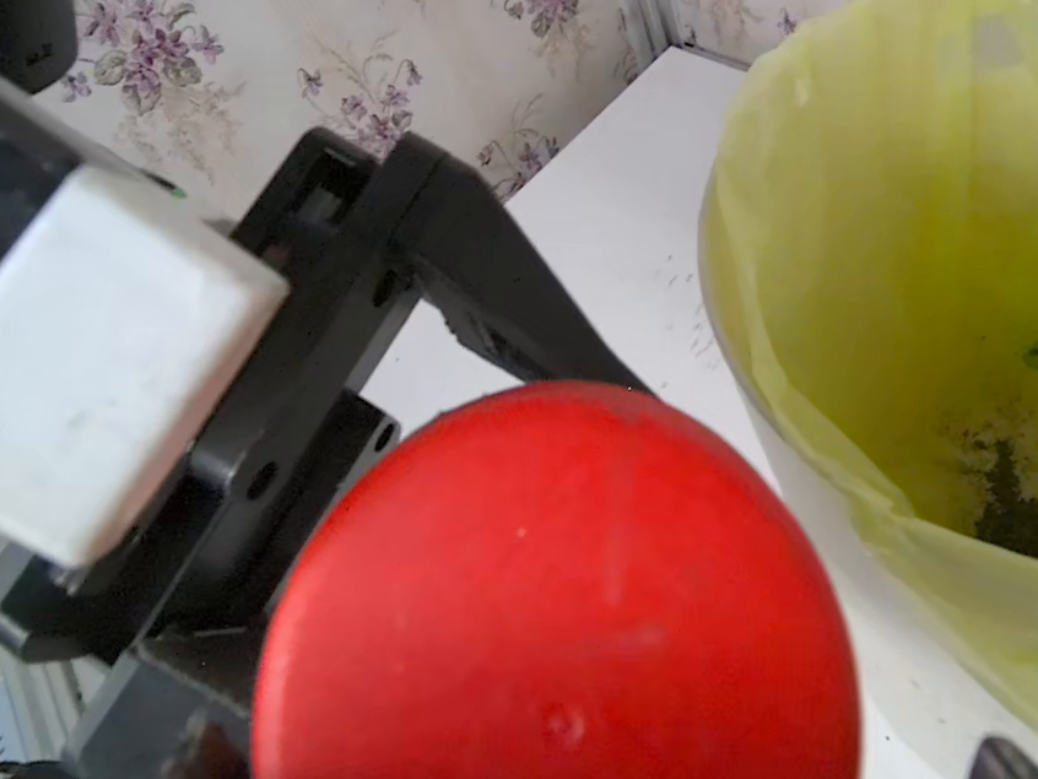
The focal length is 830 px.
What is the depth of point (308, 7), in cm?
67.6
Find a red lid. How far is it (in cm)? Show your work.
Position in the image: (561, 698)
Edges: (254, 718), (858, 718)
Size in pixels = 858 − 254 = 604 px
Real size ≈ 6.4 cm
Depth = focal length × real size / size in pixels = 830 × 6.4 / 604 = 8.8 cm
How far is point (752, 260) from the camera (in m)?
0.279
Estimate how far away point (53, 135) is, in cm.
8.3
